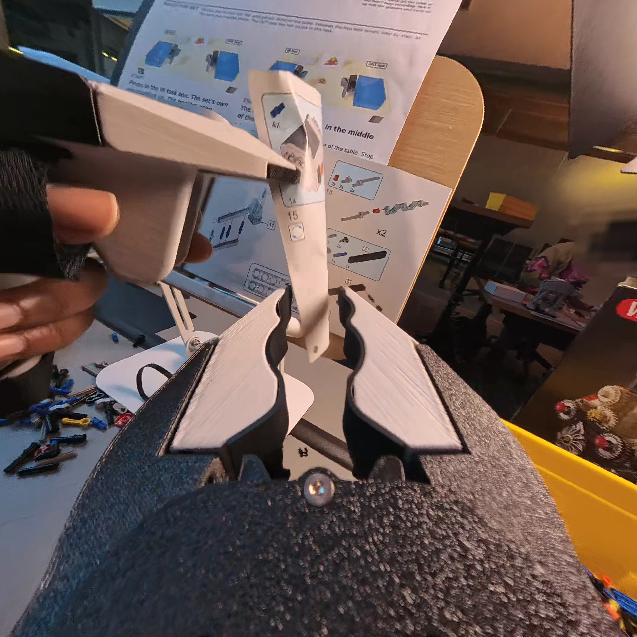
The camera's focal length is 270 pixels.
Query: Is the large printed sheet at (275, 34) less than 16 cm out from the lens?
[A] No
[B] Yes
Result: A
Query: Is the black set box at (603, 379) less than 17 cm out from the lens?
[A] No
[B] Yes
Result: A
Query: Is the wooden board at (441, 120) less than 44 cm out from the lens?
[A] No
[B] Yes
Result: B
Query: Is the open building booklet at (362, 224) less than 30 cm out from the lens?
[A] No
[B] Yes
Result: B
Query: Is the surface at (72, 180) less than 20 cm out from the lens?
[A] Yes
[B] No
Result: A
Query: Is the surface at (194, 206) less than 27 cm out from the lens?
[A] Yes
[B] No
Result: A
